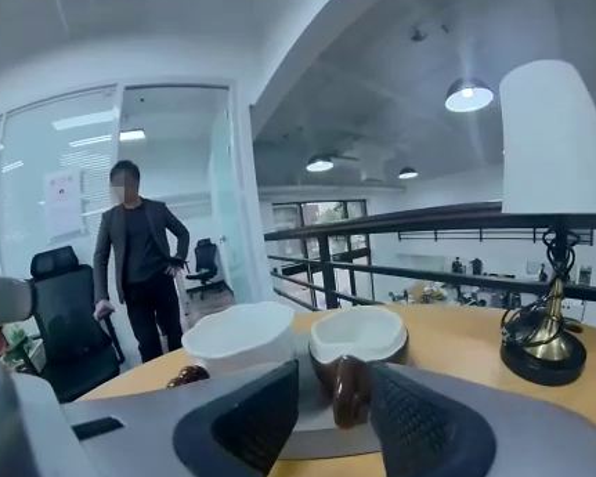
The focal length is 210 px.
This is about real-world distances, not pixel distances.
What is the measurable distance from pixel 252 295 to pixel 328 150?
419.2 centimetres

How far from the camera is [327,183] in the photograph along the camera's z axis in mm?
5245

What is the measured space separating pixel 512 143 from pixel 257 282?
1.73 meters

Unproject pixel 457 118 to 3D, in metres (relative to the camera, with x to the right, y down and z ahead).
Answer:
(3.154, -2.641, 3.367)

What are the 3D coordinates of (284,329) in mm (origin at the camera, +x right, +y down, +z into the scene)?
(-13, 75, 163)

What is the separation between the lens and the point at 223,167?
1947 millimetres

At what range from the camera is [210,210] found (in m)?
4.25

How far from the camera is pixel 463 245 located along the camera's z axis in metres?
4.33

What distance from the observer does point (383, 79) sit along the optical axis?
9.059 feet

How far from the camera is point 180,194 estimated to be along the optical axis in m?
3.91

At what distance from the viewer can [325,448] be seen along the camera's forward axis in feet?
0.43

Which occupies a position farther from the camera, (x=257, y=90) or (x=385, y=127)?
(x=385, y=127)

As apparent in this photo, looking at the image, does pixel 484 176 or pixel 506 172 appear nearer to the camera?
pixel 506 172

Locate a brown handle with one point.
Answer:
(349, 391)

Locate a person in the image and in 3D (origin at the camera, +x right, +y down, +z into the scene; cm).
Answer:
(140, 260), at (-95.0, 10.6, 114.0)

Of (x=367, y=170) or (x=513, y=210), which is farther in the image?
(x=367, y=170)

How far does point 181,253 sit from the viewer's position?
55.21 inches

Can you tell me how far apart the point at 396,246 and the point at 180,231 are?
6.01m

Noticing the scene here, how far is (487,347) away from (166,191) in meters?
4.67
